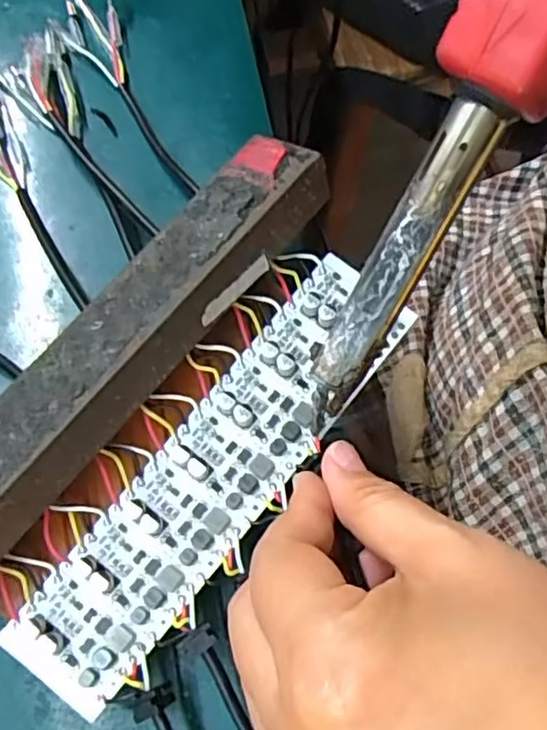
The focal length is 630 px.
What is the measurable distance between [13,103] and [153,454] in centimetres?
18.5

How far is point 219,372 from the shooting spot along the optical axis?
0.731 feet

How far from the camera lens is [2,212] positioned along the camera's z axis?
28.1 cm

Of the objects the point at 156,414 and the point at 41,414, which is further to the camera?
the point at 156,414

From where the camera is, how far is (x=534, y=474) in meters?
0.23

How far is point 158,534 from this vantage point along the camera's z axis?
20.4 cm

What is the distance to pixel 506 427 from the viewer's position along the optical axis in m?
0.24

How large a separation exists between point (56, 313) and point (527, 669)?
0.22 metres

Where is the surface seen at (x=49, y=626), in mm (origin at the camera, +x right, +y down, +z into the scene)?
(-71, 84, 192)

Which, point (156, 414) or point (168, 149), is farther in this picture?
point (168, 149)

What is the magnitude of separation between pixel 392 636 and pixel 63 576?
0.401 ft

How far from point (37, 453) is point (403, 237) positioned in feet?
0.40

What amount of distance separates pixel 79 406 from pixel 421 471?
16.1 cm

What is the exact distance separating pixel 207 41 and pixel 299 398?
0.18 metres

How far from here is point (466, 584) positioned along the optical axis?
0.14m

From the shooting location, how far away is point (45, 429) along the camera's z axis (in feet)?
0.62

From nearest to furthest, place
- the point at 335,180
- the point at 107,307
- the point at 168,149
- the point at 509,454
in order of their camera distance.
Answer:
the point at 107,307
the point at 509,454
the point at 168,149
the point at 335,180

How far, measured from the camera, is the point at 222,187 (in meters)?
0.23

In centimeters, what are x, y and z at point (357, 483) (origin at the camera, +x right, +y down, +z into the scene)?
(2.5, 3.5, 17.9)

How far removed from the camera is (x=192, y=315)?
20.9 cm

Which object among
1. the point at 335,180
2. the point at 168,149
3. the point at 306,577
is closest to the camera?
the point at 306,577

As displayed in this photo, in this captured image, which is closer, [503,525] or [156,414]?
[156,414]

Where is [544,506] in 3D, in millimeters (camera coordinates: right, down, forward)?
(102, 54, 227)
